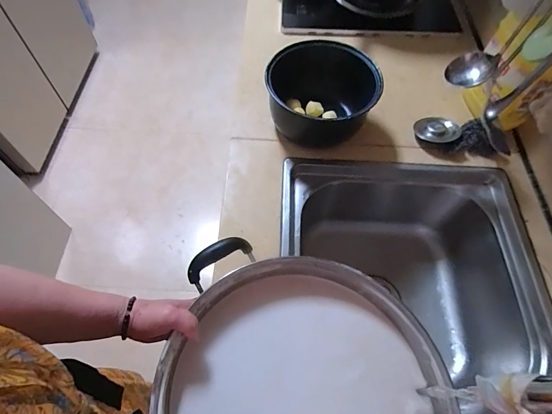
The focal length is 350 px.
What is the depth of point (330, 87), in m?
0.617
